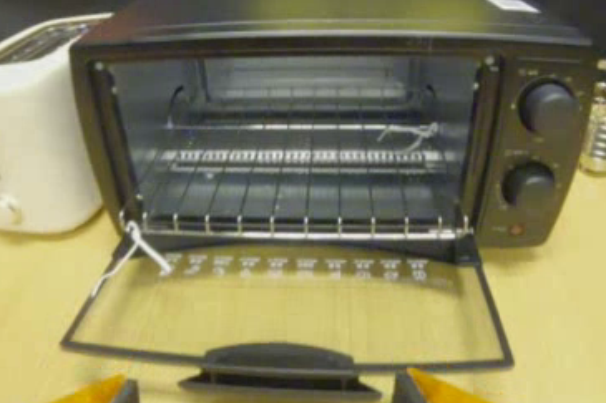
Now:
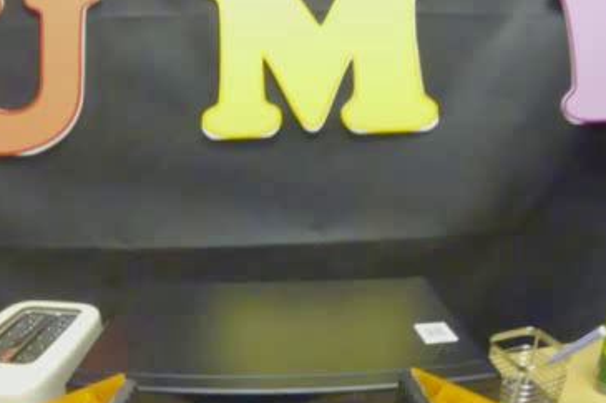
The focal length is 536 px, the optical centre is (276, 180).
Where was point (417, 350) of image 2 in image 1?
[489, 16]
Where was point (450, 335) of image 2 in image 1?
[528, 8]
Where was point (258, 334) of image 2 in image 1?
out of view
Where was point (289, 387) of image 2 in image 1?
[340, 29]
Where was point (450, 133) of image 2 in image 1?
out of view
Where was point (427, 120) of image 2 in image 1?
out of view
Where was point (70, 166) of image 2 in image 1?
out of view
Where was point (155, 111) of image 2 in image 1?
out of view
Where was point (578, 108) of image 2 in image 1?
out of view
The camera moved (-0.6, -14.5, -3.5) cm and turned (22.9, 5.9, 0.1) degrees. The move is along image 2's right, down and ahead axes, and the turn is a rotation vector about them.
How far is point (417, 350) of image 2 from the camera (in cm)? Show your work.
Same point in image 1: (489, 16)
Lens distortion: too large to triangulate
Estimated depth ≈ 39.5 cm
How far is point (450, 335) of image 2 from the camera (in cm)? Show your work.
Same point in image 1: (528, 8)
Lens distortion: too large to triangulate
Estimated depth ≈ 41.8 cm
